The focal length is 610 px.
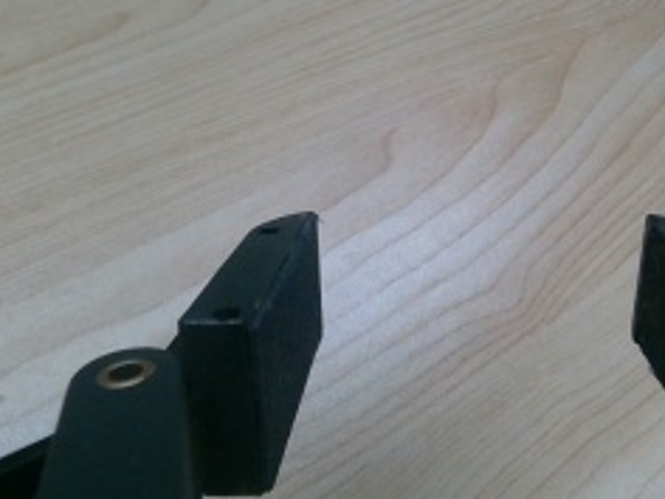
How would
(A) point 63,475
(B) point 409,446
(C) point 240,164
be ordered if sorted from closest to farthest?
(A) point 63,475 < (B) point 409,446 < (C) point 240,164

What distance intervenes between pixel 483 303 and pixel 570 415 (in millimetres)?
40

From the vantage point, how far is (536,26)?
25.3 centimetres

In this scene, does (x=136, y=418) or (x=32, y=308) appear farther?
(x=32, y=308)

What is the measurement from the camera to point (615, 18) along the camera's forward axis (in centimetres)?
26.2

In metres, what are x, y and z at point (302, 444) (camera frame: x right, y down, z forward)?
(-0.007, 0.048, 0.154)

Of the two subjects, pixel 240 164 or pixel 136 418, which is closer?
pixel 136 418

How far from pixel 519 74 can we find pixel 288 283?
0.18m

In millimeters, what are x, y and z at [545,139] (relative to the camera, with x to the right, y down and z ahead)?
(79, -41, 216)

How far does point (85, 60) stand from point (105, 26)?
18 mm

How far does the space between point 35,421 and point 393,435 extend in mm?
84

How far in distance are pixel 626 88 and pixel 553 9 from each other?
5.3 cm

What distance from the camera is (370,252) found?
184 millimetres

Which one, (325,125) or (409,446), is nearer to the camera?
(409,446)

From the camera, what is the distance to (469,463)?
15.4 centimetres

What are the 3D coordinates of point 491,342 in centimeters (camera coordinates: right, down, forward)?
(4.6, 2.7, 17.1)

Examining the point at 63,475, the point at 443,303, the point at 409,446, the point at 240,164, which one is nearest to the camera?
the point at 63,475

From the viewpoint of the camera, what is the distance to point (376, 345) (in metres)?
0.17

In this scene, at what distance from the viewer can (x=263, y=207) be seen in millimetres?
190

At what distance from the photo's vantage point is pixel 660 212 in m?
0.20

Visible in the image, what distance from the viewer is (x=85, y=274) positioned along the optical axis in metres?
0.17

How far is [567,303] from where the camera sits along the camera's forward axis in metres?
0.18

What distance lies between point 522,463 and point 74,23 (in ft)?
0.68
